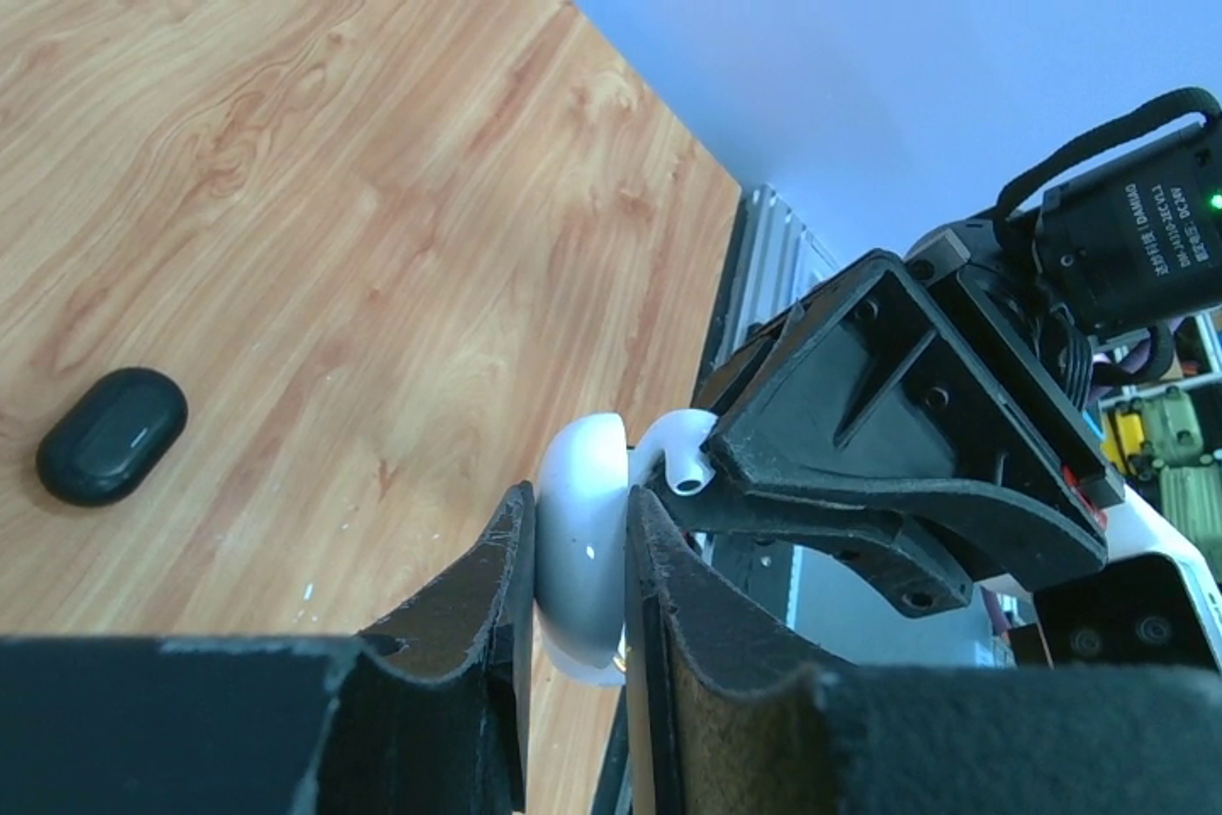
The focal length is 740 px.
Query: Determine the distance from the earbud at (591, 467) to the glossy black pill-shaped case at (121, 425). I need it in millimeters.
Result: approx. 262 millimeters
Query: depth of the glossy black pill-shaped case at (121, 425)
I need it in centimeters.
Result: approx. 30.8 centimeters
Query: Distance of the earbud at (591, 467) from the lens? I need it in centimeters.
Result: approx. 13.8 centimeters
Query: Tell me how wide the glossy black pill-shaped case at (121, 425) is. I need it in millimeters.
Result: approx. 39 millimeters
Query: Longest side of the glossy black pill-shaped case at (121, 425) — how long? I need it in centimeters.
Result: approx. 6.4 centimeters
